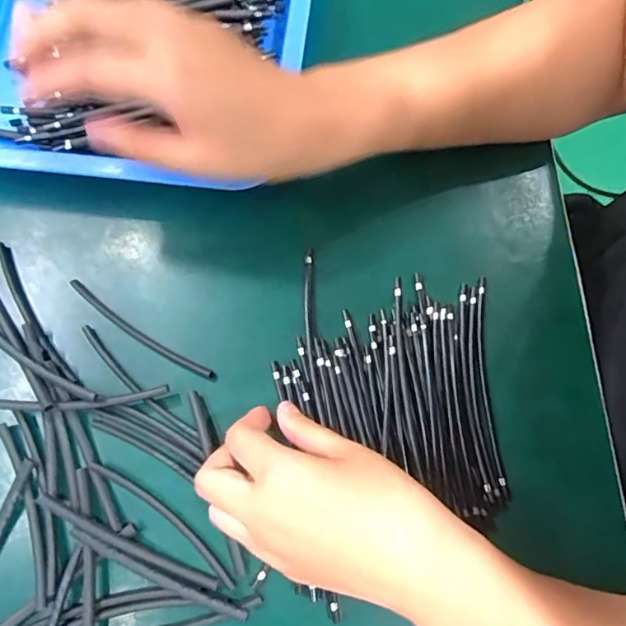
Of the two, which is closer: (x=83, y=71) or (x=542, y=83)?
(x=83, y=71)

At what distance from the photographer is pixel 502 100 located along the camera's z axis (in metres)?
0.327

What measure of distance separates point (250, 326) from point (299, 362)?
4.9 cm

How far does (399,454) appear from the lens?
0.953 ft

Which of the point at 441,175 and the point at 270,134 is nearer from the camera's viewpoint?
the point at 270,134

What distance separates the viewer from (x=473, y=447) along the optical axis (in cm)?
30.7

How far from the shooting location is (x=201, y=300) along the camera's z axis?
14.17 inches

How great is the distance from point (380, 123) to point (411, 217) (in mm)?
73

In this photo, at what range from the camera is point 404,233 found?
0.361 meters

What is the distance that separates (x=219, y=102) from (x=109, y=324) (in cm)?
16.2

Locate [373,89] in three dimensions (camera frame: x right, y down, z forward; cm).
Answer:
(3.5, -12.7, 30.6)

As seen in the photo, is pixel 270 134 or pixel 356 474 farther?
pixel 270 134

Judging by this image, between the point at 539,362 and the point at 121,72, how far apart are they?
292mm

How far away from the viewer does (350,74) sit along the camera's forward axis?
30.8 centimetres

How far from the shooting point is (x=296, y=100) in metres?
0.293

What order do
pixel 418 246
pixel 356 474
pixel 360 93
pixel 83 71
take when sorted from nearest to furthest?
pixel 356 474 < pixel 83 71 < pixel 360 93 < pixel 418 246

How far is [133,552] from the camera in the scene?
296mm

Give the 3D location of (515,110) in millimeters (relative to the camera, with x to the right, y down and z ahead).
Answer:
(129, -128, 333)

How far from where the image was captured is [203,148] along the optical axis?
0.289 m

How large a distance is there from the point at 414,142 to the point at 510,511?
237mm

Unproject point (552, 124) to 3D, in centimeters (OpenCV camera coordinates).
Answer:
(16.4, -12.7, 35.4)

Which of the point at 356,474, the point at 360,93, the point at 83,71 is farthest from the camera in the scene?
the point at 360,93

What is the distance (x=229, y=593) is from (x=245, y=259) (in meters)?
0.215
